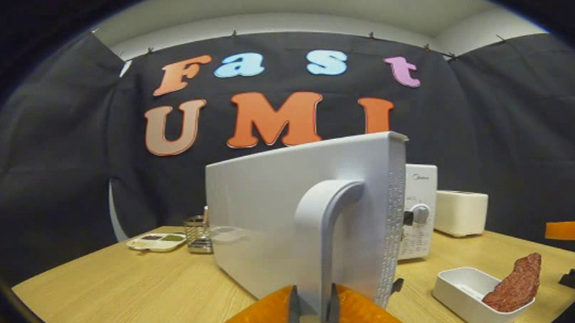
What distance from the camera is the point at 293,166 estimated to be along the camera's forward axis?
160 millimetres

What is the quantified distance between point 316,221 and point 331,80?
3.146ft

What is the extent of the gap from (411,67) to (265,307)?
3.745 feet

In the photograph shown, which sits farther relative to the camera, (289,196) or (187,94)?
(187,94)

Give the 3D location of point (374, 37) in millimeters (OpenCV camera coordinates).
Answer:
(421, -777, 976)

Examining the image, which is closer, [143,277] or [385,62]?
[143,277]

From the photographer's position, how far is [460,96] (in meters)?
0.776

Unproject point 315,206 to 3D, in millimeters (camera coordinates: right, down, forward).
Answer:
(13, 24, 106)

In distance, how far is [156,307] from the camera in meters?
0.216

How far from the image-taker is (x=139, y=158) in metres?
0.933

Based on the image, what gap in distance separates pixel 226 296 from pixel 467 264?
44.1 centimetres

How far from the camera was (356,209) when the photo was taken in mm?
115

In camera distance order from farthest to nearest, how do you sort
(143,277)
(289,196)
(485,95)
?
1. (485,95)
2. (143,277)
3. (289,196)

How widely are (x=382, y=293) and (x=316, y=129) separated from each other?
31.98 inches

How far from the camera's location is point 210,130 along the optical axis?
0.920m

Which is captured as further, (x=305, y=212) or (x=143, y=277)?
(x=143, y=277)

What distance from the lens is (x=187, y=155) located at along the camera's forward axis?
90.9 cm

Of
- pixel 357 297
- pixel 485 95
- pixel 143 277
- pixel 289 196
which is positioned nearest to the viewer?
pixel 357 297

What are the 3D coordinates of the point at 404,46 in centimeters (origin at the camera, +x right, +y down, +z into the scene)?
(55.7, -70.8, 91.7)

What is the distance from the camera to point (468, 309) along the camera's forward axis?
0.132m

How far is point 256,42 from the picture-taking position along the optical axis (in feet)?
3.434

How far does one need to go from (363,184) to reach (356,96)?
0.876 meters

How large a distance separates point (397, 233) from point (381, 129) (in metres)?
0.795
